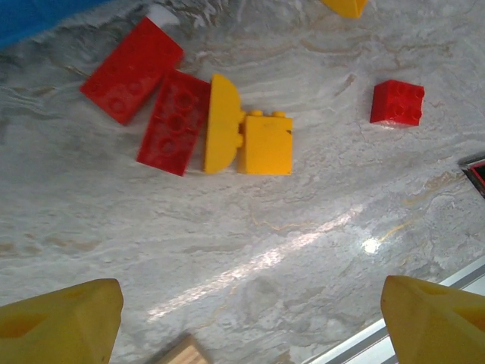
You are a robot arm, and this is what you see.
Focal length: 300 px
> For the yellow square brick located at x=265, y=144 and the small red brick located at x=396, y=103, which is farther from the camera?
the small red brick
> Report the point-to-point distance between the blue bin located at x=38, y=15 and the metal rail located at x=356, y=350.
approximately 331 millimeters
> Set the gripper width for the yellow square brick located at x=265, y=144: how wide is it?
approximately 33 millimeters
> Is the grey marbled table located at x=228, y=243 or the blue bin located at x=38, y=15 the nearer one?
the blue bin
